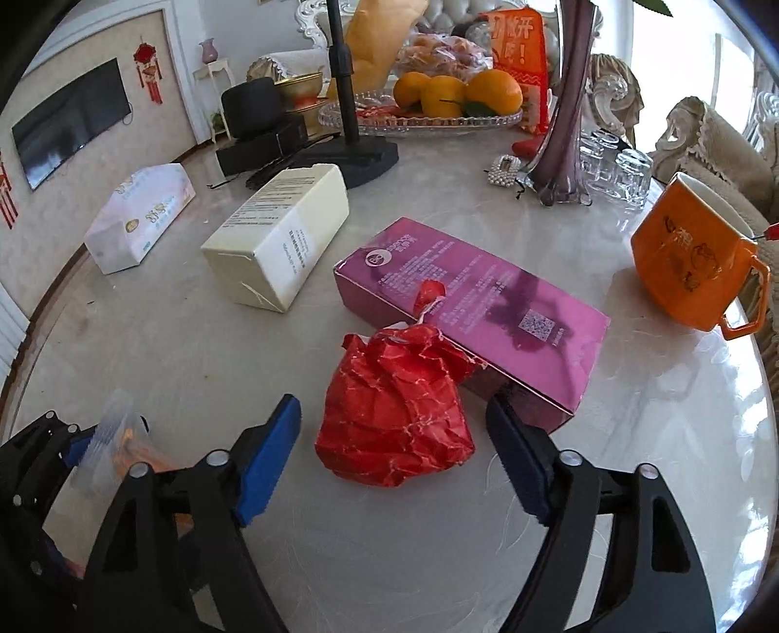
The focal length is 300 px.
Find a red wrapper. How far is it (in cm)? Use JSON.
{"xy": [393, 425], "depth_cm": 8.8}
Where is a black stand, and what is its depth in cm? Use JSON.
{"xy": [363, 159], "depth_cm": 25.3}
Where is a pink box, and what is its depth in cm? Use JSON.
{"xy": [539, 339], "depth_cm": 10.7}
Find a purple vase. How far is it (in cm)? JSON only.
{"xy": [555, 178], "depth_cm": 21.5}
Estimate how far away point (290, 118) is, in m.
0.322
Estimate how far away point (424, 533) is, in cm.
9.0
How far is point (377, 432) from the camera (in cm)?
8.8
